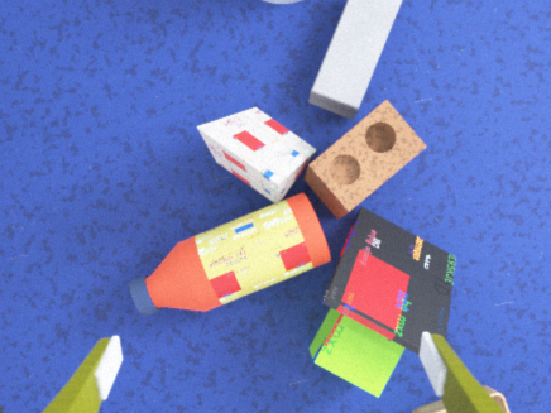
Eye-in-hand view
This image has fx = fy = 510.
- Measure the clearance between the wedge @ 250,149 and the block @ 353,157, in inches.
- Approximately 0.2 in
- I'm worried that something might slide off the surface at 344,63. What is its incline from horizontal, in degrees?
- Approximately 0°
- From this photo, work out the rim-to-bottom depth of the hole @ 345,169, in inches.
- Approximately 0.3 in
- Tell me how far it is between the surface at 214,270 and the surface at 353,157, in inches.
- Approximately 5.2 in
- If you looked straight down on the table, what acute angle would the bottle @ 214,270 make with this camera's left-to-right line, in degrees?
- Approximately 22°
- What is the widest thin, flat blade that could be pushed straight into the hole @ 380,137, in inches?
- Approximately 0.9 in
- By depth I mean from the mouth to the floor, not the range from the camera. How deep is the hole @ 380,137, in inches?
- Approximately 0.5 in
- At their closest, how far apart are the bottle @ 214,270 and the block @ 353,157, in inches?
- Approximately 0.5 in
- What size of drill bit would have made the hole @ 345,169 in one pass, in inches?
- Approximately 0.9 in
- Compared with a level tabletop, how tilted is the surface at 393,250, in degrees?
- Approximately 46°
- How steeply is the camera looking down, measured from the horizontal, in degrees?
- Approximately 84°
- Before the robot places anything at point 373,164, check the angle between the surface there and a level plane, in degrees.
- Approximately 0°
